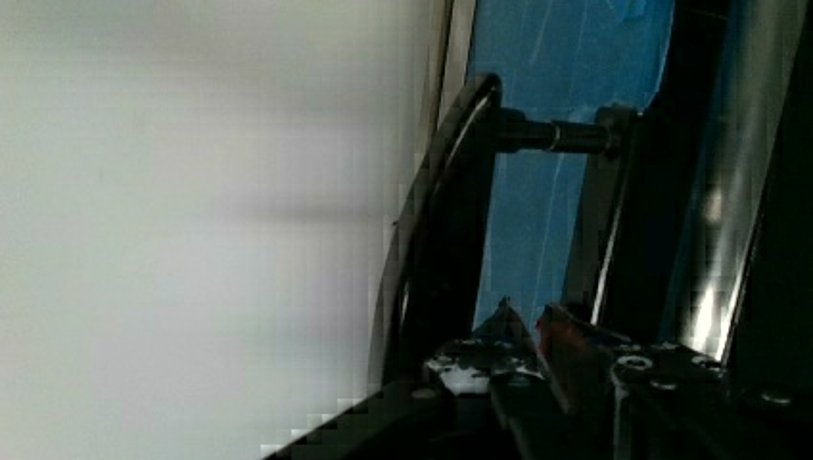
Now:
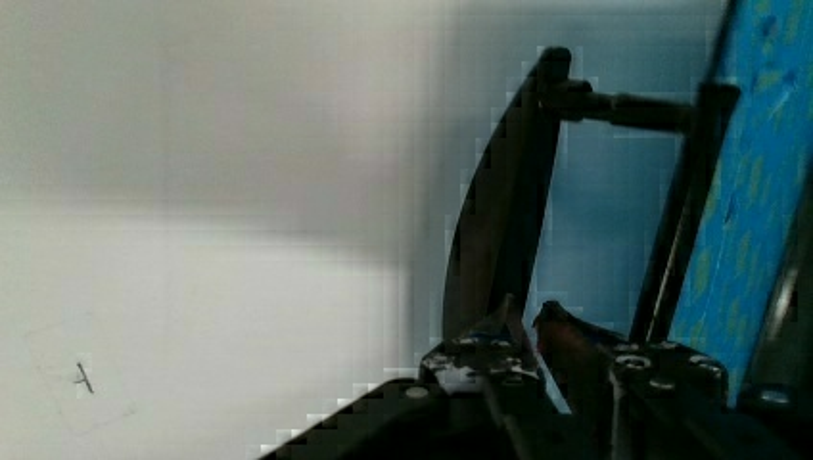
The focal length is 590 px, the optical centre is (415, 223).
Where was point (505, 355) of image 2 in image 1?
on the gripper
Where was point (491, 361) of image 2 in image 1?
on the gripper
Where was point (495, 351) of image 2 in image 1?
on the gripper
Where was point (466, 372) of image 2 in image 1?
on the gripper
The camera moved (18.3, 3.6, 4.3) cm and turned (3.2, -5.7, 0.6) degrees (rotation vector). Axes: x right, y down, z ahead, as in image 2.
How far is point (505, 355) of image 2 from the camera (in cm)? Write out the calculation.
In image 1: it moves with the camera, so can't triangulate
Estimated depth ≈ 12.6 cm
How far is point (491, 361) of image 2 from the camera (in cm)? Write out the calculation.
In image 1: it moves with the camera, so can't triangulate
Estimated depth ≈ 12.3 cm
